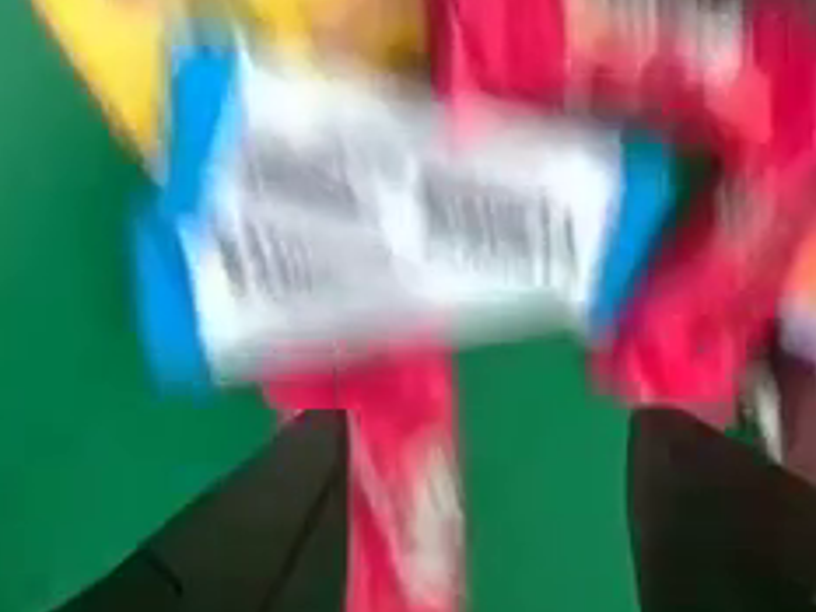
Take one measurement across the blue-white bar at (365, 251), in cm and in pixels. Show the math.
Real size ~ 8.9 cm
Endpoints: (147, 198), (620, 313)
Apparent size = sqrt((620 - 147)**2 + (313 - 198)**2) = 487 px
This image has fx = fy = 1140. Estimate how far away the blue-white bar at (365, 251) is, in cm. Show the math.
Depth = focal length * real size / apparent size = 1140 * 8.9 / 487 = 20.8 cm
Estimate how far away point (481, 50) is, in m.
0.188
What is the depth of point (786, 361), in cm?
21.9
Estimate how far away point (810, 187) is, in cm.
20.8
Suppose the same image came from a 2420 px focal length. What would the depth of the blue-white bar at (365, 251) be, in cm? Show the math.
Depth = focal length * real size / apparent size = 2420 * 8.9 / 487 = 44.2 cm
